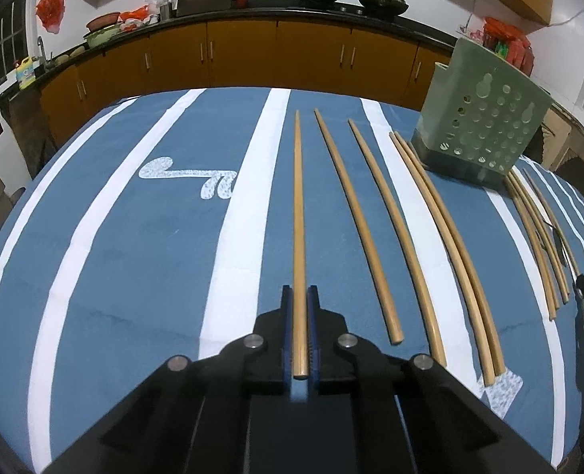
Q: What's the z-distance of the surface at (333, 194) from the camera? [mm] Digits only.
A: 186
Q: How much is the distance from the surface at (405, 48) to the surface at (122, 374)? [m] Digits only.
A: 1.545
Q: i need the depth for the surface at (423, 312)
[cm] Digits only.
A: 12.8
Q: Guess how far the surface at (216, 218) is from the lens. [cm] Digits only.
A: 16.4
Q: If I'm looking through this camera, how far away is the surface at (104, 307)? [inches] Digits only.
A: 4.5
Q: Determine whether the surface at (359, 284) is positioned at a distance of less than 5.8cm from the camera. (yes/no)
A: no
